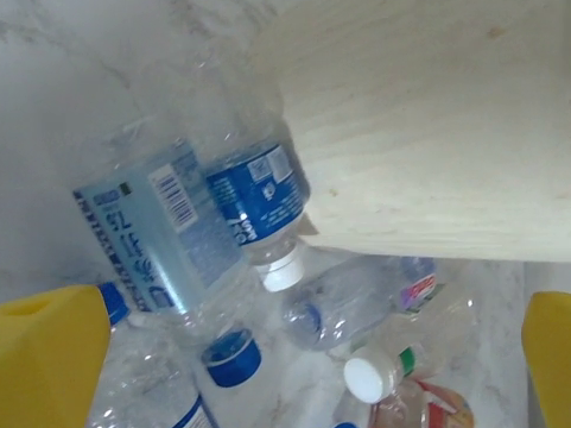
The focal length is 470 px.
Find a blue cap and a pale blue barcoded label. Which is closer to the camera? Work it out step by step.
Blue cap: at (232, 359), depth ≈ 26.5 cm
Pale blue barcoded label: at (152, 214), depth ≈ 22.5 cm
Comparison: 22.5 < 26.5
Answer: pale blue barcoded label
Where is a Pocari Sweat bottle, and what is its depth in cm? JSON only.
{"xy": [245, 155], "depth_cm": 27.8}
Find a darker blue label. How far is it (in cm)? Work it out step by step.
Position in the image: (258, 194)
Opposite edges: (243, 162), (276, 230)
Size in the image = √((276 - 243)² + (230 - 162)²) = 76 px
Physical size ≈ 4.5 cm
Depth = focal length × physical size / size in the image = 470 × 4.5 / 76 = 27.8 cm
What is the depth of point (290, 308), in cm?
33.8
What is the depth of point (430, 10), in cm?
23.0
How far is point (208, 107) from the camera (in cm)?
32.7
